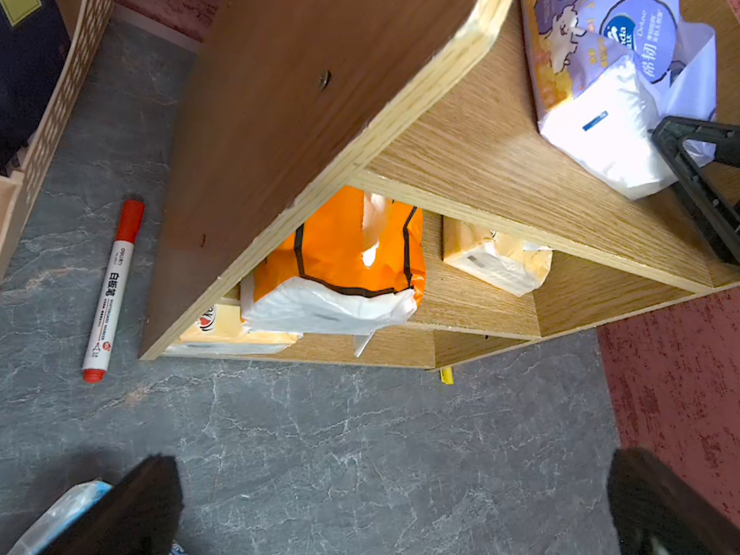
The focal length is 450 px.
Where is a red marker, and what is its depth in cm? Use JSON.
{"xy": [112, 292], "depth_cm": 36.8}
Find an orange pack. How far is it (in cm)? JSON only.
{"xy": [349, 249], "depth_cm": 24.4}
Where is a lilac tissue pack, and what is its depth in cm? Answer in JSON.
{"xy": [601, 34], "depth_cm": 23.0}
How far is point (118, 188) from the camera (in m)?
0.417
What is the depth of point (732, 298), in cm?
71.8
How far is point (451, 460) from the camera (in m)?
0.524
